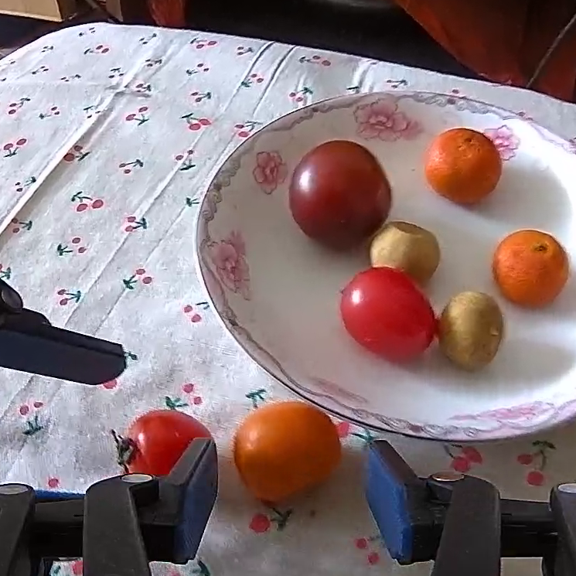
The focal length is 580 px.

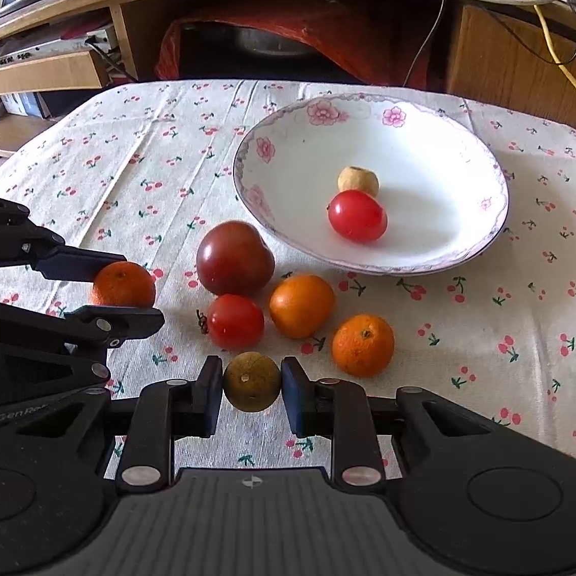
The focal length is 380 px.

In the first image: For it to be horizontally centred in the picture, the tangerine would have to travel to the left.
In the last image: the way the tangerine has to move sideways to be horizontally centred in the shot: right.
